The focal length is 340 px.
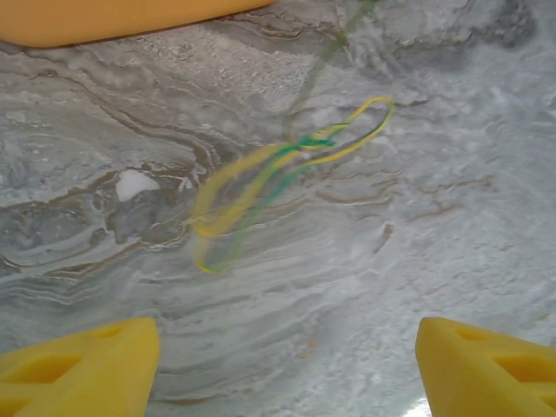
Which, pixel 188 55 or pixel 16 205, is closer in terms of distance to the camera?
pixel 16 205

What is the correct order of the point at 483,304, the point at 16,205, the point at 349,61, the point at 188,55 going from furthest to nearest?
the point at 349,61, the point at 188,55, the point at 483,304, the point at 16,205

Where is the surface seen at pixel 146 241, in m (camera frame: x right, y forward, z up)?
(-0.070, 0.176, -0.017)

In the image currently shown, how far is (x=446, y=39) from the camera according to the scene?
30.9cm

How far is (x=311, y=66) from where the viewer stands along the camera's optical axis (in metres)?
0.255

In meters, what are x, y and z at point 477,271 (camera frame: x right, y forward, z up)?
(0.124, 0.215, -0.040)

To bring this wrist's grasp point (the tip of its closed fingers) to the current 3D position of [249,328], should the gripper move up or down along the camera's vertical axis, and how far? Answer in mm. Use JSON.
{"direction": "down", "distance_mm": 25}

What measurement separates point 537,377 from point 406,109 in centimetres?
22.4

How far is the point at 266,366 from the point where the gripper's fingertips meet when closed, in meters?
0.084

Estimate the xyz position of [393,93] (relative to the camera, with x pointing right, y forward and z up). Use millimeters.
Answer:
(87, 264, 90)

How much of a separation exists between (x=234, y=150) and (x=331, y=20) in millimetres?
157

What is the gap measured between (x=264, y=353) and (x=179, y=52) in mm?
199

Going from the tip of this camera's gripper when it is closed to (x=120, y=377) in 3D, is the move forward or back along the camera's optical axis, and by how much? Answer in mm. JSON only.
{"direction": "back", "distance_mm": 19}

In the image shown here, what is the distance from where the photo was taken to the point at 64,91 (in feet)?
0.655

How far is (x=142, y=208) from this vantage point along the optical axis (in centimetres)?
18.2

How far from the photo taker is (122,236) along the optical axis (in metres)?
0.174

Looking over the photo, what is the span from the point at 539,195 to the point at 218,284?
0.806 ft

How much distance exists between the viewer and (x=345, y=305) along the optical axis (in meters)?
0.186

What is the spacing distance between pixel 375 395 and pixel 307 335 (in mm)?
45

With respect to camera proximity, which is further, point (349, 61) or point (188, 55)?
point (349, 61)

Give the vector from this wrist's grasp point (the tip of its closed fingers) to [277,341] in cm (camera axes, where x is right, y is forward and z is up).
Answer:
(-0.4, 7.8, -3.2)

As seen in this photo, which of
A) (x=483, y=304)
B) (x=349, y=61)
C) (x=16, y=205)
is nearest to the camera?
(x=16, y=205)

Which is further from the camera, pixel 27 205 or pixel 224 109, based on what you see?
pixel 224 109

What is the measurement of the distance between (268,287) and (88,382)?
0.122 meters

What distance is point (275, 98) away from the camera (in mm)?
234

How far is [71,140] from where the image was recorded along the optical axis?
189mm

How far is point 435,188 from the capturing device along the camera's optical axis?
0.768 ft
